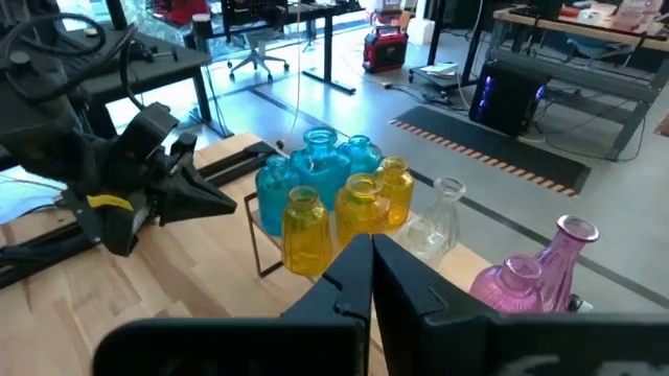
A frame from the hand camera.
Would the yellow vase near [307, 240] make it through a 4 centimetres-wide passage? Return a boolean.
false
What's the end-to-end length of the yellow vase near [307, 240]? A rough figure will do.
About 11 centimetres, I think.
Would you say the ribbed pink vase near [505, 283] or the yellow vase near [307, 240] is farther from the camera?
The yellow vase is deeper.
